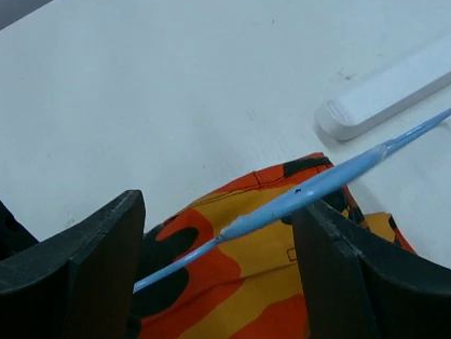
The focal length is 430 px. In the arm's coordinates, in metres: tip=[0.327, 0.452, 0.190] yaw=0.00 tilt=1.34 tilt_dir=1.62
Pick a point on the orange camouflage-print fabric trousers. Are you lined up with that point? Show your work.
Orange camouflage-print fabric trousers: pixel (220, 328)
Where the gripper would land, going straight down: (263, 270)
Gap right in the picture ≈ -0.030 m
Gap up in the picture ≈ -0.032 m
Picture right, in the arm's axes = (cos(yaw), sin(yaw)) = (cos(0.00), sin(0.00)) = (1.000, 0.000)
Picture up, in the arm's axes = (-sin(yaw), cos(yaw)) = (0.000, 1.000)
Move = gap right · picture right + gap up · picture up = -0.030 · (1.000, 0.000) + (-0.032) · (0.000, 1.000) = (-0.030, -0.032) m
New position = tip + move = (0.327, 0.452) + (-0.030, -0.032) = (0.297, 0.420) m
Distance to move = √((-0.030)² + (-0.032)²) = 0.044 m
Lined up (within 0.02 m)? 0.044 ≥ 0.02, so no
